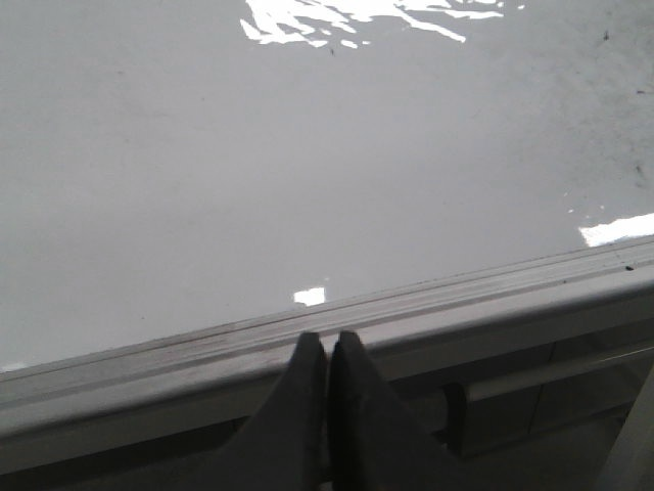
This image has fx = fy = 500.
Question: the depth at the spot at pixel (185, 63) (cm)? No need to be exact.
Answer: Around 19 cm.

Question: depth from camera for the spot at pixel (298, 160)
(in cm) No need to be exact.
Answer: Roughly 19 cm.

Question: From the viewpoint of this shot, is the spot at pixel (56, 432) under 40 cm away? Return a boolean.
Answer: True

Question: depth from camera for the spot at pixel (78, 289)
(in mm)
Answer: That's 174 mm.

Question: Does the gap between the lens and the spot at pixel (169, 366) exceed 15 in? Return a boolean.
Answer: False

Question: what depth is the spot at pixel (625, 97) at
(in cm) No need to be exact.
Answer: The camera is 21 cm from the spot at pixel (625, 97).

